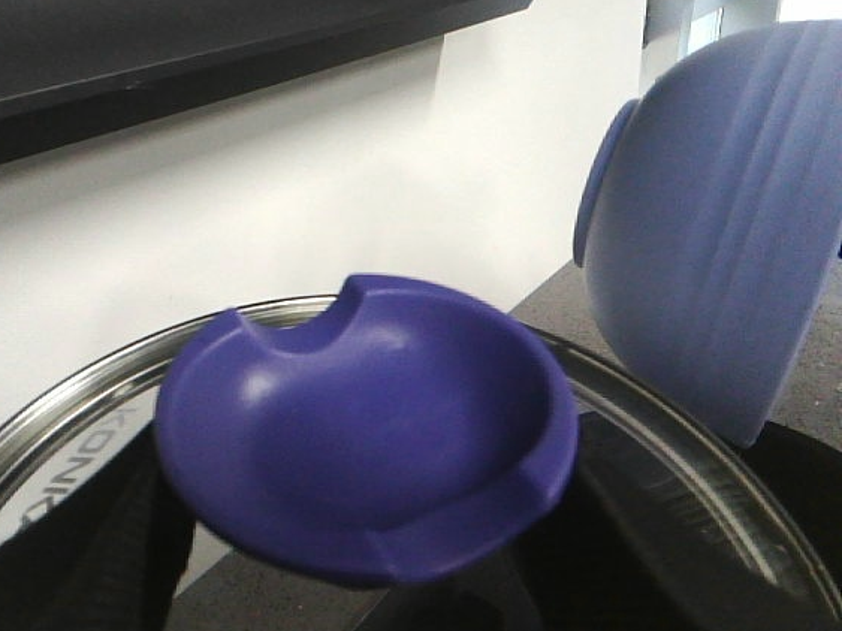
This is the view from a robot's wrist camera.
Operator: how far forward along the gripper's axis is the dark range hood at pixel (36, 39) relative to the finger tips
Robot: About 6.6 in, forward only.
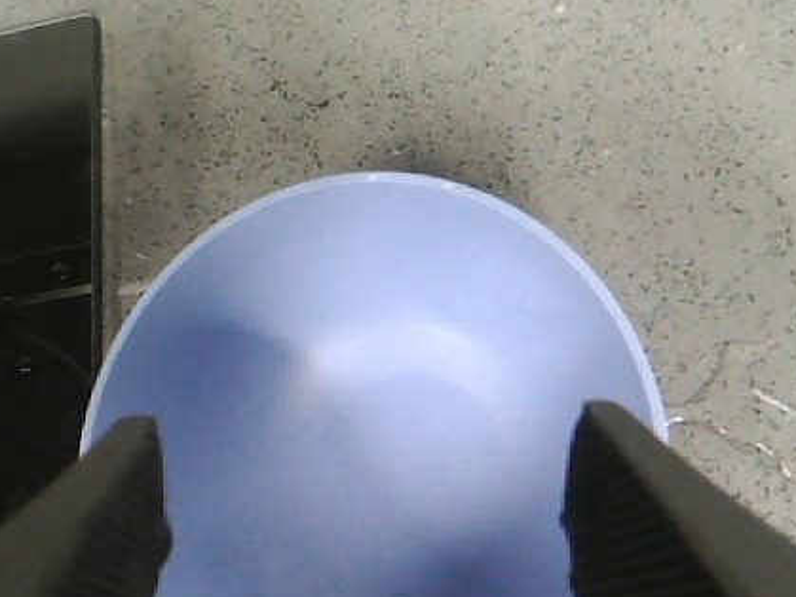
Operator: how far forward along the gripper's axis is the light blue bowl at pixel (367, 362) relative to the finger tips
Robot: About 6.7 in, forward only.
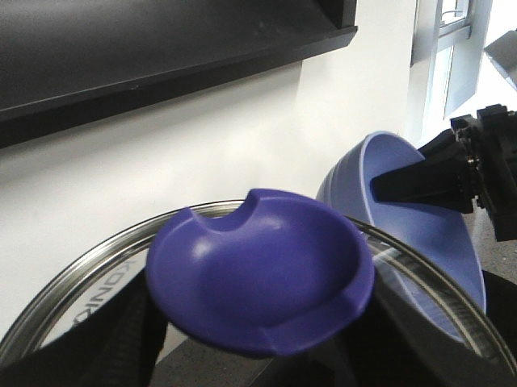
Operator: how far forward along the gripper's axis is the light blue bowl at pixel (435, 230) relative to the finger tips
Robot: About 7.1 in, forward only.
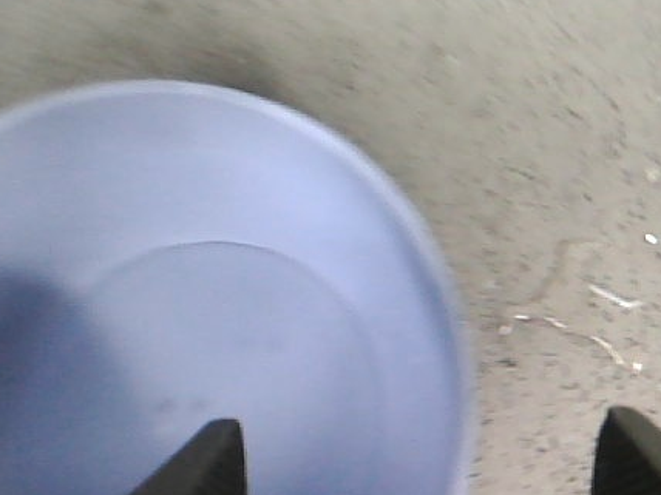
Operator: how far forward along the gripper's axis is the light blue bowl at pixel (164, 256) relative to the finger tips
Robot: About 4.6 in, forward only.
